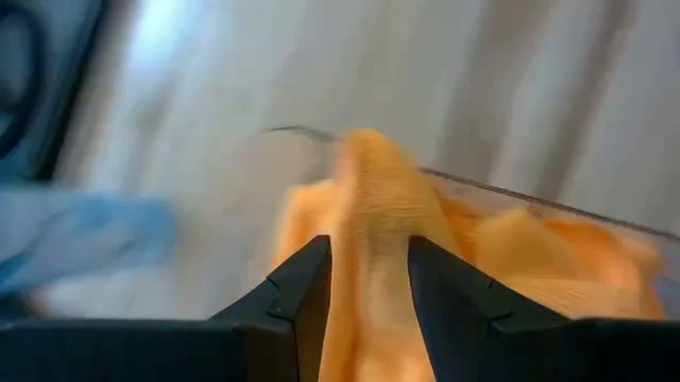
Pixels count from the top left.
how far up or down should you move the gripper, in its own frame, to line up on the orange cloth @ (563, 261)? down 3.5 cm
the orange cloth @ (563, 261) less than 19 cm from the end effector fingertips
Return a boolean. true
